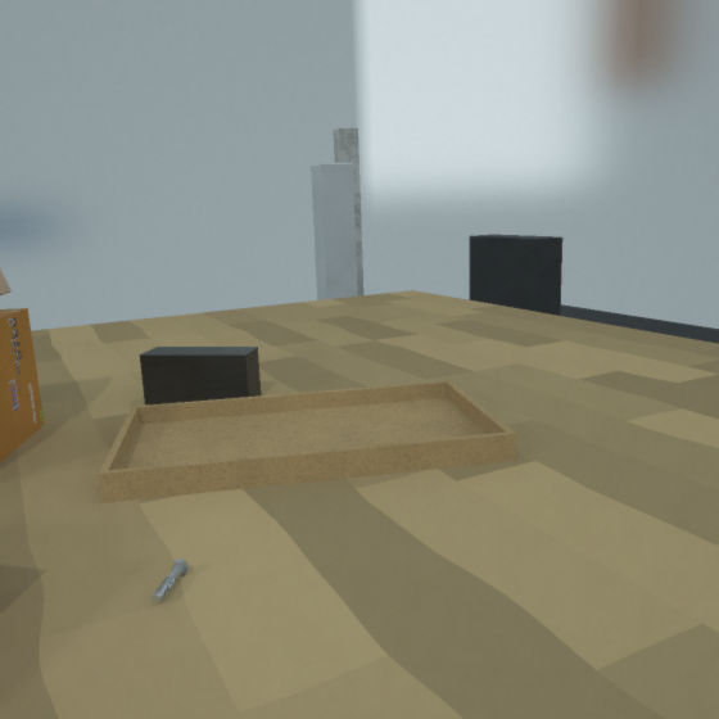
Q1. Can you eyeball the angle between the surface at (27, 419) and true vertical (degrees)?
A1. 0

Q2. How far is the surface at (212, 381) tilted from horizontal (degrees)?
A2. 90

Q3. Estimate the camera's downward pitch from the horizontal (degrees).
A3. 13

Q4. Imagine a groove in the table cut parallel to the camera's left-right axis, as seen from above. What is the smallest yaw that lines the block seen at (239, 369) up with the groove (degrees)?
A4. 10

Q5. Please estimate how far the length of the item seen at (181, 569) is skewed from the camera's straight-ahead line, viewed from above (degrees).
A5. 10

